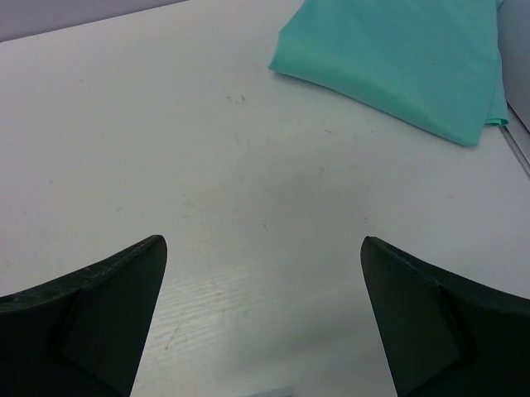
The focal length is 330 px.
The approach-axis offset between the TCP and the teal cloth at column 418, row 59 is 10.5 in.
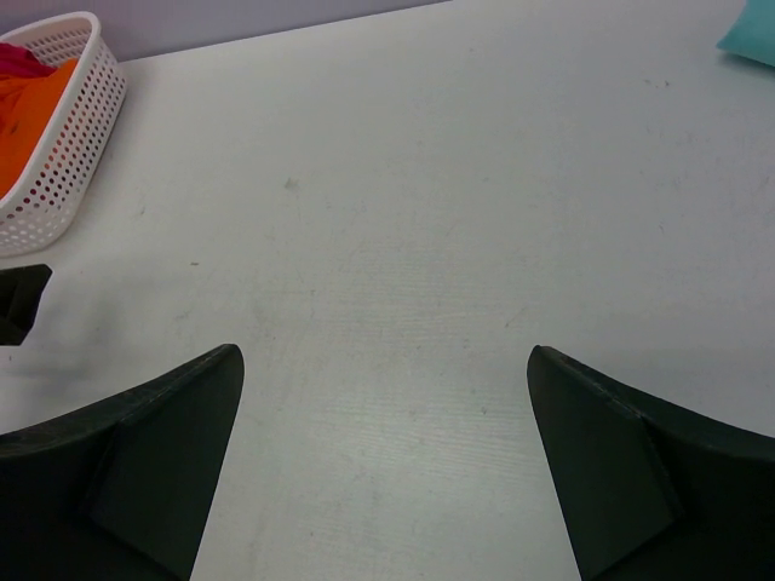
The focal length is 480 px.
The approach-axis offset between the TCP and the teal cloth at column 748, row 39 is 12.5 in.
